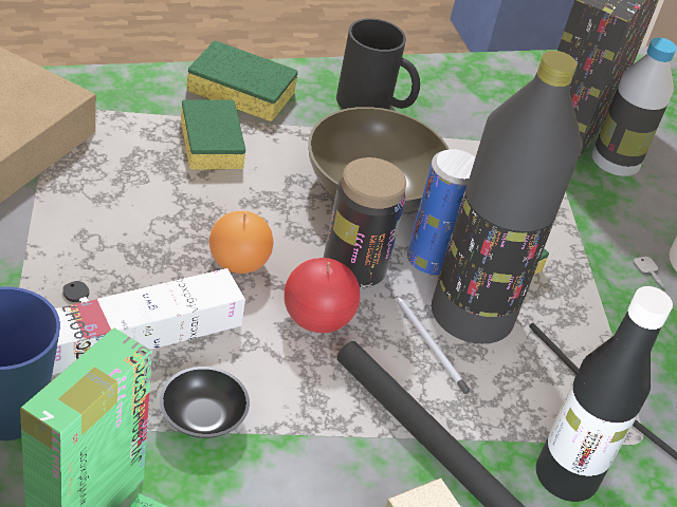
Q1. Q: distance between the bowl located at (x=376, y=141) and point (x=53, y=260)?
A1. approx. 0.40 metres

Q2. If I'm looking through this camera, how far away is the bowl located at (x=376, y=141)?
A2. approx. 1.32 metres

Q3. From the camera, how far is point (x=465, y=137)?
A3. approx. 1.39 metres

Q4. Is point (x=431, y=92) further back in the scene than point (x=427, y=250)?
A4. yes

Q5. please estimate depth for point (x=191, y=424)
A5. approx. 1.01 metres

